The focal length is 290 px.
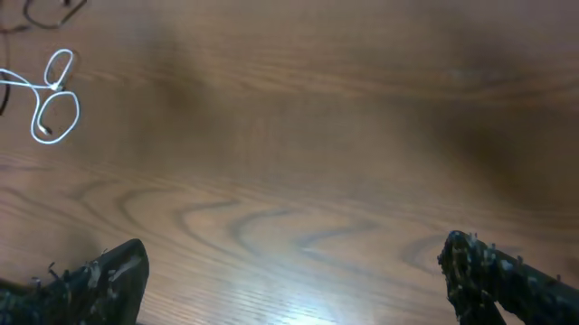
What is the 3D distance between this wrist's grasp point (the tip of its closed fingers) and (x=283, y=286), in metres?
0.323

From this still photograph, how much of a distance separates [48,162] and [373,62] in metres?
0.594

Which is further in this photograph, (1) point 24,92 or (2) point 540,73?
(1) point 24,92

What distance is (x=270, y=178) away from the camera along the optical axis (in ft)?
1.407

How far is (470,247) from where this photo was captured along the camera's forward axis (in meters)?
0.082

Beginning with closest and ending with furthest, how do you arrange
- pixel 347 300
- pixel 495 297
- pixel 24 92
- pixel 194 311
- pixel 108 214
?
pixel 495 297, pixel 347 300, pixel 194 311, pixel 108 214, pixel 24 92

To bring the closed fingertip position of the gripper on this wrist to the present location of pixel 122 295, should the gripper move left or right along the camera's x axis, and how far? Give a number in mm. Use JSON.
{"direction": "left", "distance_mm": 47}

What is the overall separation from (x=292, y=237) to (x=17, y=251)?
48.6cm

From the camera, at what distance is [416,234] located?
0.367 meters

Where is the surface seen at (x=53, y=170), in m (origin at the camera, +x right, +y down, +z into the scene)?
(-0.423, 0.017, 0.527)

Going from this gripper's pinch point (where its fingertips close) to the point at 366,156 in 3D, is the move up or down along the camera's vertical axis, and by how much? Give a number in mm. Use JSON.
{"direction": "up", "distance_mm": 41}

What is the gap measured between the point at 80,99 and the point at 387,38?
0.558 metres

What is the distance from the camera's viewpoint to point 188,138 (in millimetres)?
477

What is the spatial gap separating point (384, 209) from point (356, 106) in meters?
0.152

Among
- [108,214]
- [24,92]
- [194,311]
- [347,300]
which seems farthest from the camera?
[24,92]

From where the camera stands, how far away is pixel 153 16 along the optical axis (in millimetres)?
559

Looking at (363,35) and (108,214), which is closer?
(363,35)

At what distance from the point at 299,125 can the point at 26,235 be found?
1.678 ft

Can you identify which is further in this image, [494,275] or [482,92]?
[482,92]

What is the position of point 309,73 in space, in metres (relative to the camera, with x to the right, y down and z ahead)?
(0.036, -0.136, 0.454)

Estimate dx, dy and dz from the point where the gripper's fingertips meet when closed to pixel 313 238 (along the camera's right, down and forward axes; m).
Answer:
(0.036, 0.070, 0.300)

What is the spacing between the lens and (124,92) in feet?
1.741

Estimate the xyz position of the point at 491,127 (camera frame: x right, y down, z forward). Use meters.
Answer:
(0.265, -0.043, 0.376)

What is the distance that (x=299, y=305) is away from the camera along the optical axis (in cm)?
37.9

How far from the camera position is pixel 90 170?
0.508m

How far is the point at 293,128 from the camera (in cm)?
43.9

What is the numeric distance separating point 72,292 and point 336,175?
363 millimetres
